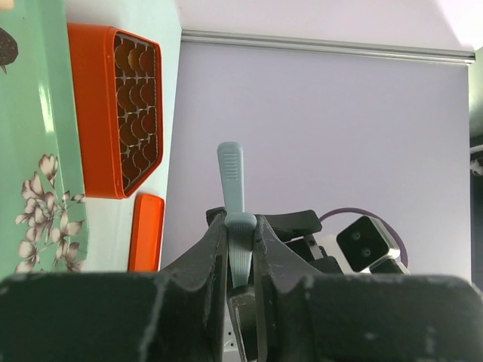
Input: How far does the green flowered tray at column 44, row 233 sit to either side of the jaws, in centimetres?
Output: Close to 18.9 centimetres to the left.
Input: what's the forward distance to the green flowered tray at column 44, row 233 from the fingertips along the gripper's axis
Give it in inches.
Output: Roughly 2.4 inches.
